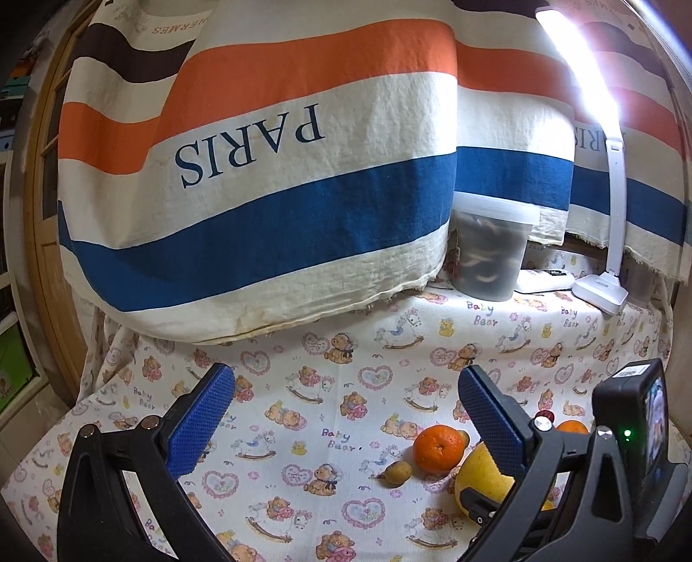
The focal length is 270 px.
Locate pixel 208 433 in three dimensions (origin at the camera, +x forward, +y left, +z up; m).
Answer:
(0.079, 0.051, -0.054)

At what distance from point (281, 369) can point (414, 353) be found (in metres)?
0.14

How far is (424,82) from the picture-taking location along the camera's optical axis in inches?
6.36

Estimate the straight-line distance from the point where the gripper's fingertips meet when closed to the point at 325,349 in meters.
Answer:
0.14

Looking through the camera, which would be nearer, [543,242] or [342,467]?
[342,467]

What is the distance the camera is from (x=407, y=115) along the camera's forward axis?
173 mm

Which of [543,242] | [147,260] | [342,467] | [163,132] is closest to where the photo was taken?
[163,132]

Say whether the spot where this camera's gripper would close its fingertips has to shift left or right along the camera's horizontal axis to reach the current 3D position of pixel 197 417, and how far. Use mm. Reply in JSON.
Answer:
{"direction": "left", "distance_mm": 50}

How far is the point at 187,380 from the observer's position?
27.9cm

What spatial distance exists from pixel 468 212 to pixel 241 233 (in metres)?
0.21

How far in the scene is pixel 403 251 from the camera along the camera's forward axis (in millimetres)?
208

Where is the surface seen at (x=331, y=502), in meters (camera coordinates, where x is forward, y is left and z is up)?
(0.175, 0.011, -0.185)

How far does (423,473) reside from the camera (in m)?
0.20

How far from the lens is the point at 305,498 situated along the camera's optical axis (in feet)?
0.58

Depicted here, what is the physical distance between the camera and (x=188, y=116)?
0.469ft

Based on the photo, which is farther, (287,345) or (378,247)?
(287,345)

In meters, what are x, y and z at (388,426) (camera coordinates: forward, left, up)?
(0.264, -0.049, -0.154)

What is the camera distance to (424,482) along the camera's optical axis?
19.4 centimetres

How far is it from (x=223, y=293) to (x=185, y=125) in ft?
0.47

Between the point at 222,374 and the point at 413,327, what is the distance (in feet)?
0.62

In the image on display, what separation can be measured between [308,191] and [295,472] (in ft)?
0.81

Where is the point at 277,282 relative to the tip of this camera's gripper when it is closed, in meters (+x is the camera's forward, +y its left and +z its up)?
(0.077, 0.053, 0.039)

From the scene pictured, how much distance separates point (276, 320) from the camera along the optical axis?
0.21 metres

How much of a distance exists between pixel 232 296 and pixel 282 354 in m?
0.09

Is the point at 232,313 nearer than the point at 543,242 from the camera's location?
Yes

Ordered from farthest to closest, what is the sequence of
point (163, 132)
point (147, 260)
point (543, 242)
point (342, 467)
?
point (543, 242) > point (342, 467) > point (147, 260) > point (163, 132)

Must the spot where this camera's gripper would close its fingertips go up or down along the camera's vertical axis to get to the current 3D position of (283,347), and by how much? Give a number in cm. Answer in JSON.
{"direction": "down", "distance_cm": 2.7}
